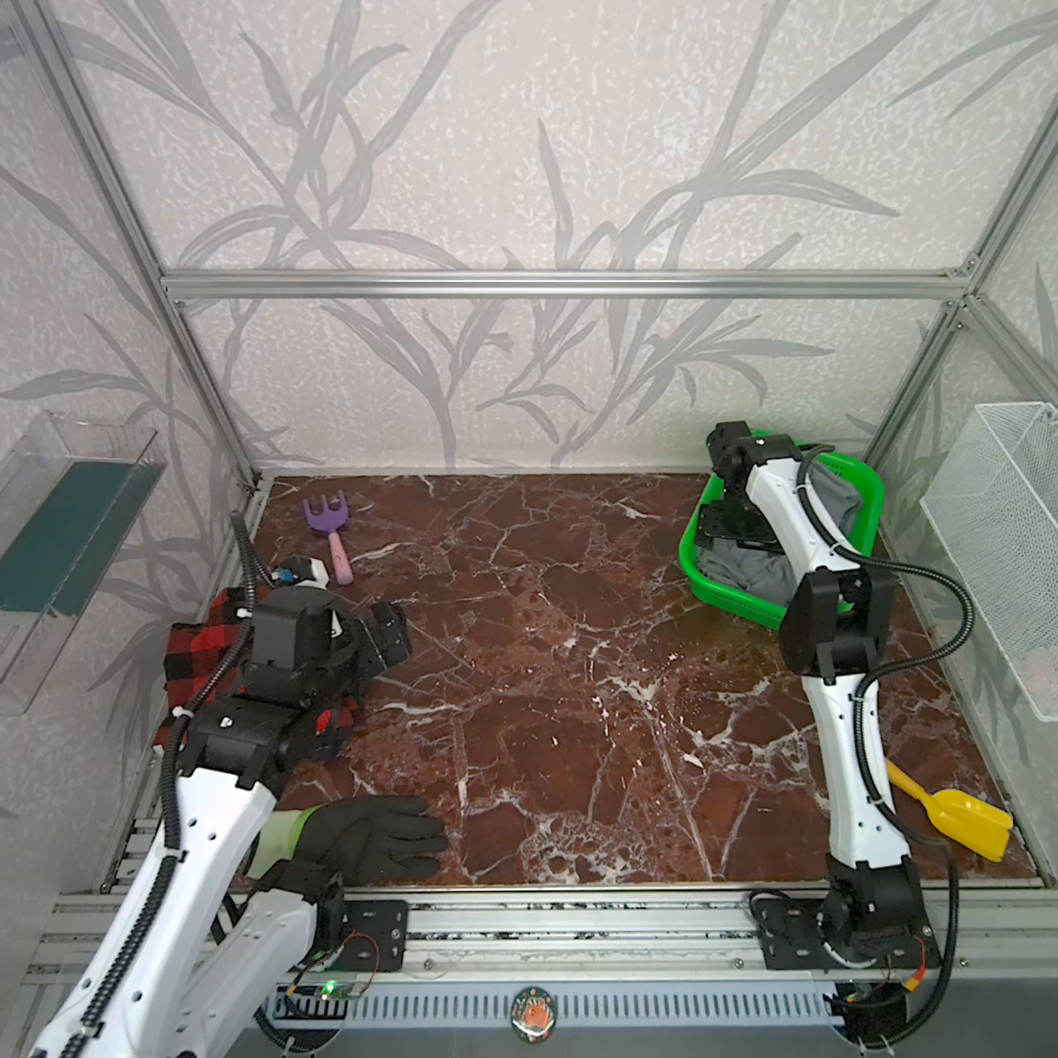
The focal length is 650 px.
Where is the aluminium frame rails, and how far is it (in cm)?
(504, 936), 76.7 cm
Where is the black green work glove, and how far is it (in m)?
(305, 849), 0.816 m
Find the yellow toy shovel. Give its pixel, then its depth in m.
(969, 822), 0.835 m
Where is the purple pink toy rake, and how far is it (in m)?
(330, 517), 1.170 m
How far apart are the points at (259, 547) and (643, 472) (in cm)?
72.1
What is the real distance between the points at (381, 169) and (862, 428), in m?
0.940
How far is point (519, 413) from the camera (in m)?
1.190
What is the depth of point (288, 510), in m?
1.196
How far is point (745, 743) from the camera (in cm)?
91.4
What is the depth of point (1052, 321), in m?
0.851
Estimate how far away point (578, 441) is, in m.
1.247
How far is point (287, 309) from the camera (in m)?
1.020
